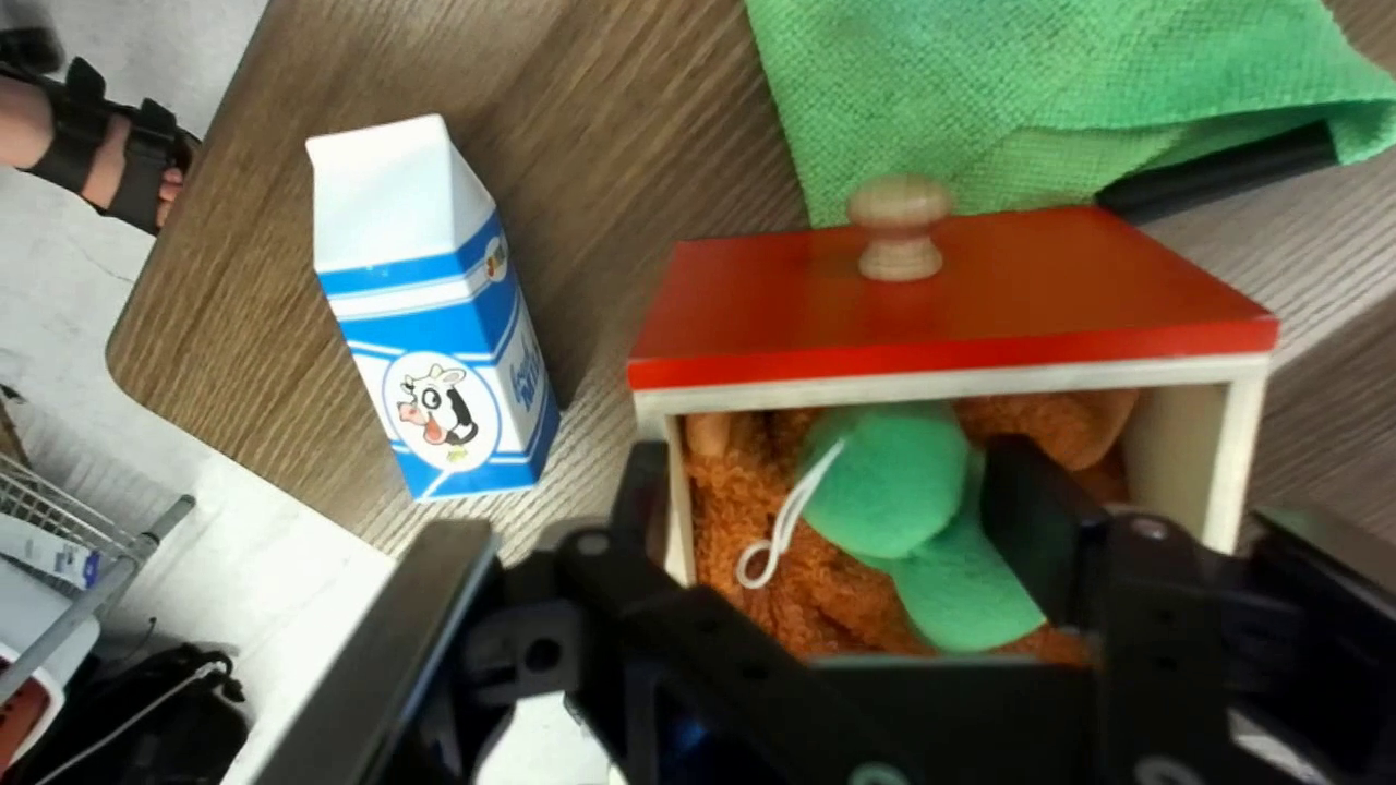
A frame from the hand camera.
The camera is 22.3 centimeters above the work surface.
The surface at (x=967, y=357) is 8.9 centimeters above the work surface.
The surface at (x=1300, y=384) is 0.0 centimeters above the work surface.
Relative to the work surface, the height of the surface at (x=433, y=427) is 4.3 centimeters.
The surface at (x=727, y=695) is 16.9 centimeters above the work surface.
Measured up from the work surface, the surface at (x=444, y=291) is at 4.1 centimeters.
